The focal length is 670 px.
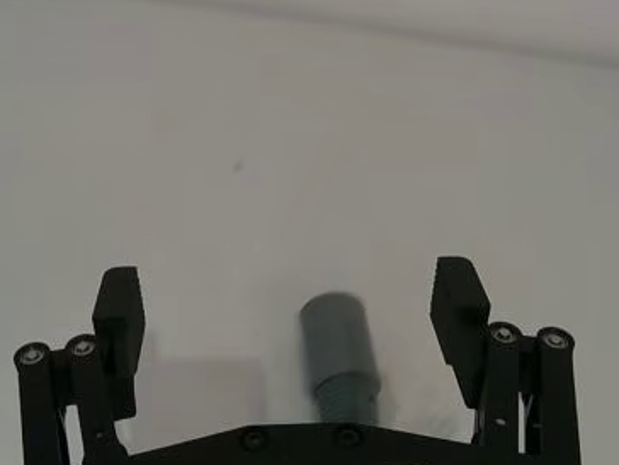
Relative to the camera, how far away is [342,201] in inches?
14.73

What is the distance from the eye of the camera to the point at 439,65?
46.3cm

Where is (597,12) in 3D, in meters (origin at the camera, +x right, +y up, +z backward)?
(0.188, 0.144, -0.445)

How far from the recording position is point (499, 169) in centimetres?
39.6

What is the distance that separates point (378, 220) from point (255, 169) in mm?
78

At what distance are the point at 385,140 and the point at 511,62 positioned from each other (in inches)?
4.84

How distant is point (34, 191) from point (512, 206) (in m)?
0.268

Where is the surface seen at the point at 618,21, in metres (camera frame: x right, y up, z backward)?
(0.202, 0.139, -0.447)

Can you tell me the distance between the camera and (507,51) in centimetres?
47.5

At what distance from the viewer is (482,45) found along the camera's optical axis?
1.587ft

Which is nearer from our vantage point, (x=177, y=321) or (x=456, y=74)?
(x=177, y=321)

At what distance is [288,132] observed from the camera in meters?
0.413

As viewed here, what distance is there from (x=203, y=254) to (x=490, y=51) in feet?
0.864

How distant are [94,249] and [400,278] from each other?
0.158 m

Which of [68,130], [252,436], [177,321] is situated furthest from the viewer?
[68,130]

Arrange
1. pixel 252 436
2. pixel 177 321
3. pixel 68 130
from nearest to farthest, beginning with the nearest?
pixel 252 436 → pixel 177 321 → pixel 68 130

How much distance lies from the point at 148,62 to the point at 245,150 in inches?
4.71

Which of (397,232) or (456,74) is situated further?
(456,74)

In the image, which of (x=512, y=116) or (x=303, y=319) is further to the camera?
(x=512, y=116)

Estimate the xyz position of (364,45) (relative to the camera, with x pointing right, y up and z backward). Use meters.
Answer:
(0.039, 0.134, -0.477)

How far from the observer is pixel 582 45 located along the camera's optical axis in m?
0.466

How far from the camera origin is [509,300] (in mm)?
333

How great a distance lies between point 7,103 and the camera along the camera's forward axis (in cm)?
42.5
